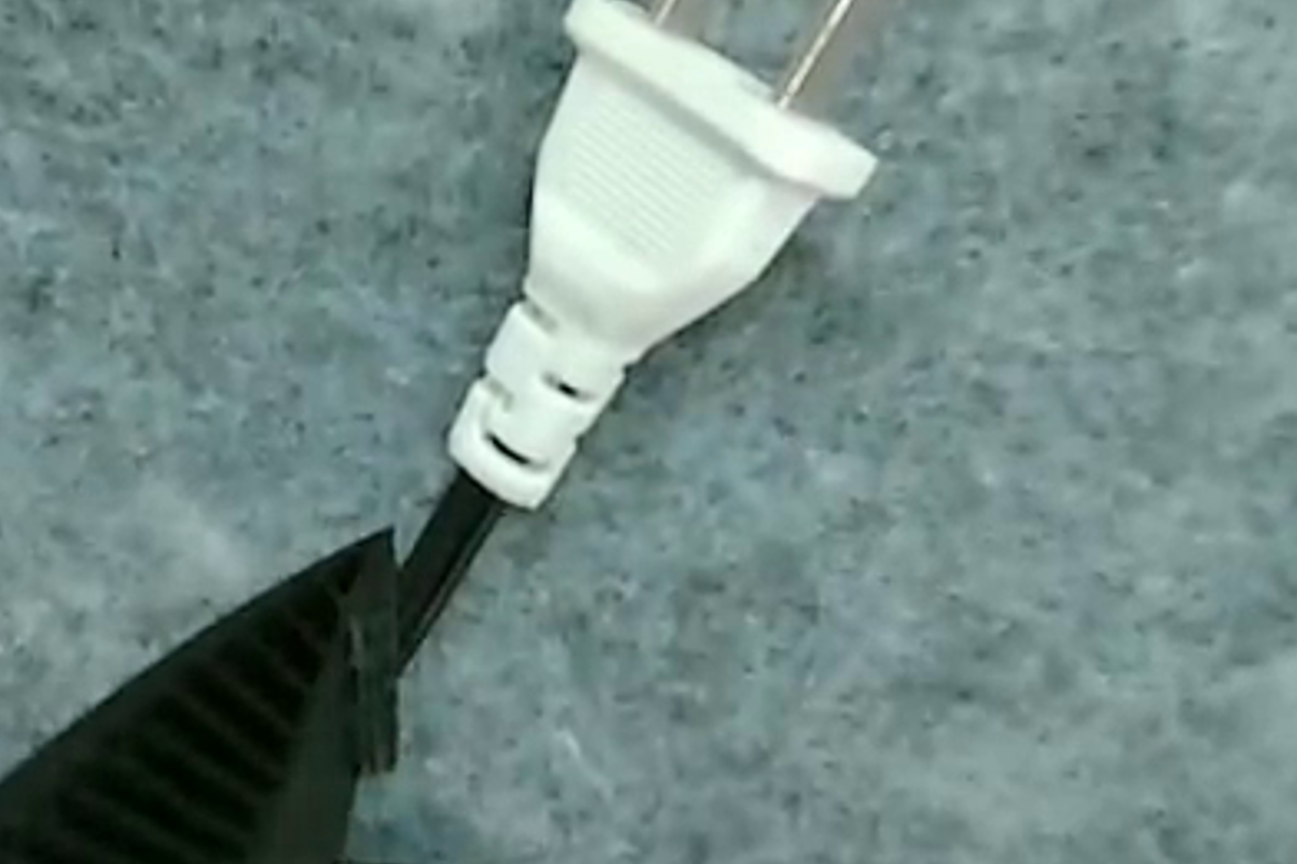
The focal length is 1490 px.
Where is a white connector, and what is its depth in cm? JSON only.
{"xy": [683, 163], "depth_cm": 10.8}
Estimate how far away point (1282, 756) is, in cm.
13.4
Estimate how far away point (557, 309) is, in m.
0.116
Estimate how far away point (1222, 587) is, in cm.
13.0
